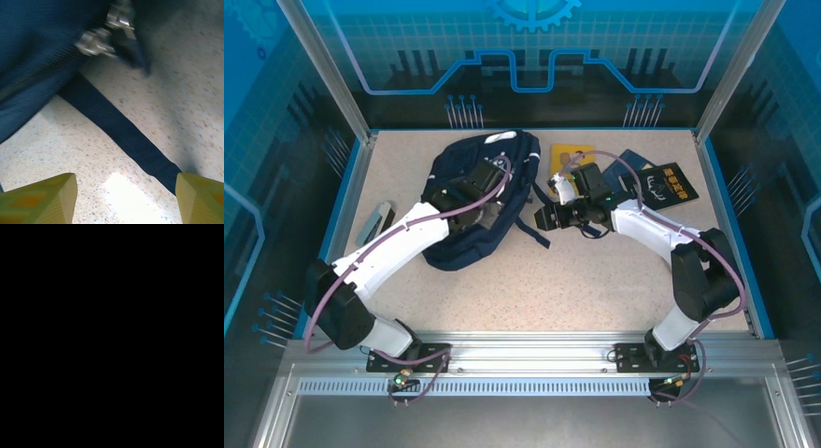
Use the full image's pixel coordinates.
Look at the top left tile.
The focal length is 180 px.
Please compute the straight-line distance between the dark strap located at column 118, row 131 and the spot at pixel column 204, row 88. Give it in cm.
11.3 centimetres
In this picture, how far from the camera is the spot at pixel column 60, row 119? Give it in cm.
31.3 centimetres
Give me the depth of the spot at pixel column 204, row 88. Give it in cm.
19.0 centimetres
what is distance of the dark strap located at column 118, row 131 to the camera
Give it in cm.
23.6 centimetres
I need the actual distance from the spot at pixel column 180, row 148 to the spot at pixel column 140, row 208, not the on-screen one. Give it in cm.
8.3 centimetres
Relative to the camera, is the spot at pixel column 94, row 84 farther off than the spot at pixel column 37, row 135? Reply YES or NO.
NO
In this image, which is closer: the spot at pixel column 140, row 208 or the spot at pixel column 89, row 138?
the spot at pixel column 140, row 208
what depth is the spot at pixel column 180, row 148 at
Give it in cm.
19.3 centimetres
